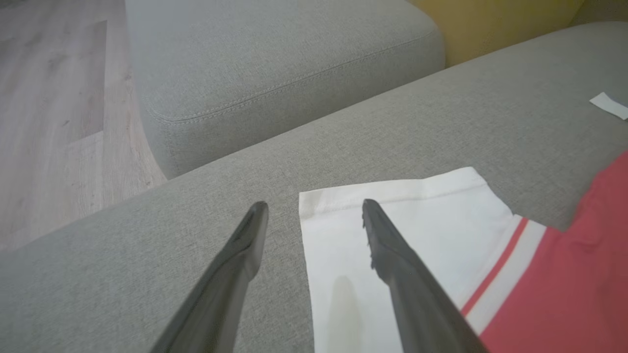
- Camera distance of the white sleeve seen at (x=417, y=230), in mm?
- 159 millimeters
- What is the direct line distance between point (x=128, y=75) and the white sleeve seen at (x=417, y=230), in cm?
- 133.6 centimeters
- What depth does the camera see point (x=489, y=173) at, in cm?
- 18.0 centimeters
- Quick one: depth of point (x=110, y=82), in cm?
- 100.9 centimeters
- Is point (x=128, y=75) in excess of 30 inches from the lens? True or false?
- true
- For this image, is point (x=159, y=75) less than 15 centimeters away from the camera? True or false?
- false
